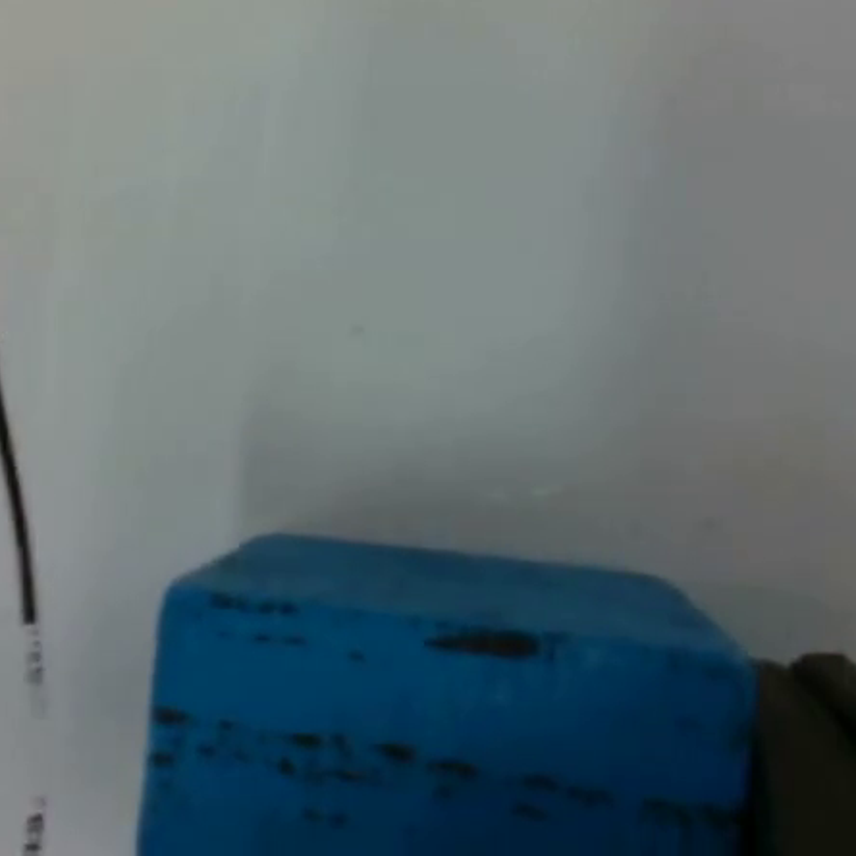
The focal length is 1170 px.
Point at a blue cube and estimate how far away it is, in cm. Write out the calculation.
Pixel: (448, 712)
Endpoints: (151, 695), (756, 695)
Span in pixels = 756 − 151 = 605 px
Actual span ≈ 5.3 cm
Distance = focal length × actual span / span in pixels = 1170 × 5.3 / 605 = 10.2 cm
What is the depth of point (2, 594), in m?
0.161
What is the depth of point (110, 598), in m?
0.158
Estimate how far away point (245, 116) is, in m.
0.158
